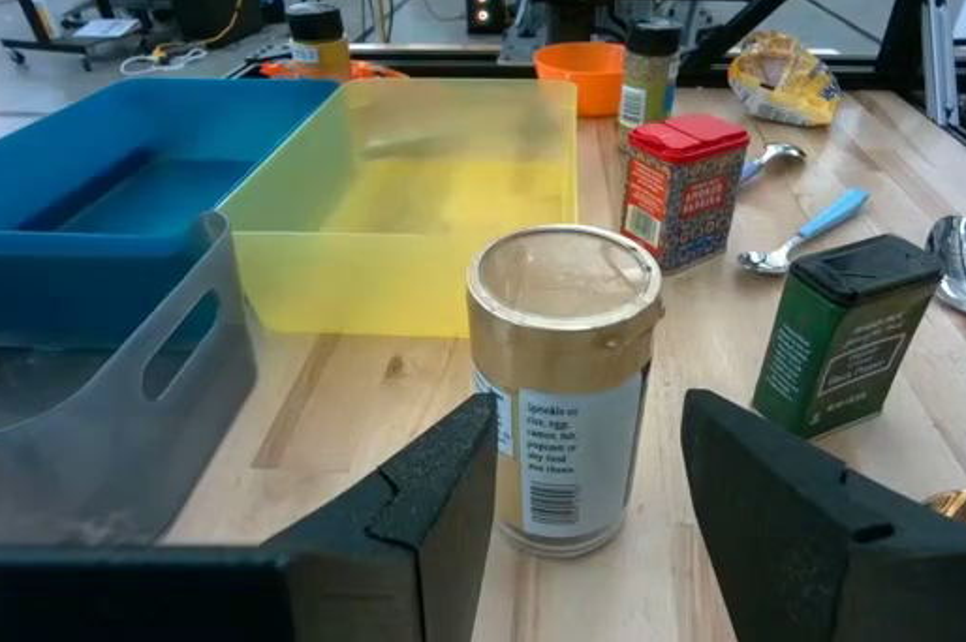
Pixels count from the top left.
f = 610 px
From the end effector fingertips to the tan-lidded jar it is 7 centimeters.
